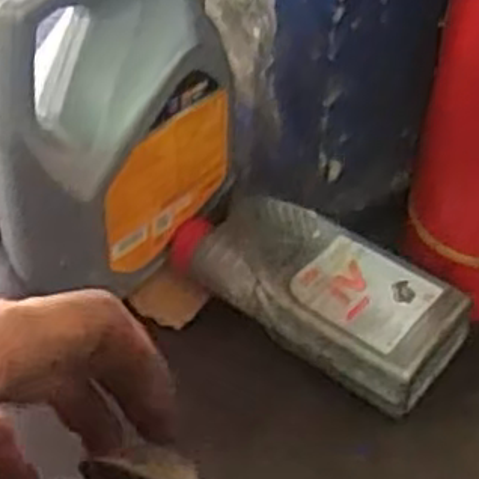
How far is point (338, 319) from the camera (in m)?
0.731
